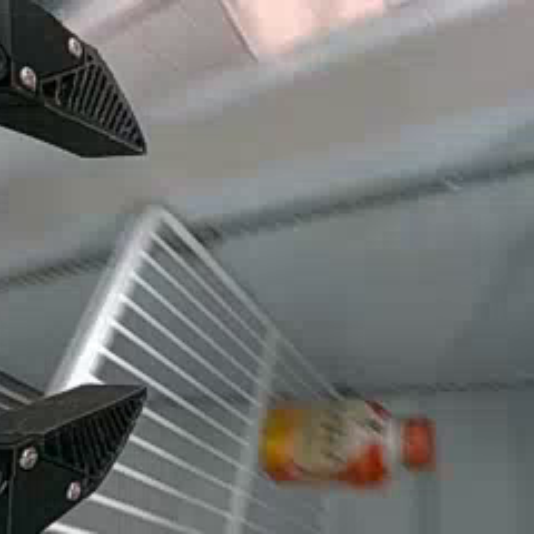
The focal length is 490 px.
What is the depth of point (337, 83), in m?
0.247
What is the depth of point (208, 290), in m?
0.378
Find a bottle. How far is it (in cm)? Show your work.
Pixel: (330, 441)
Edge pixels: (261, 442), (432, 442)
Span in pixels = 432 − 261 = 171 px
Physical span ≈ 12.8 cm
Distance from the camera = focal length × physical span ÷ span in pixels = 490 × 12.8 ÷ 171 = 36.7 cm
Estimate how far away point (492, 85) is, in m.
0.235
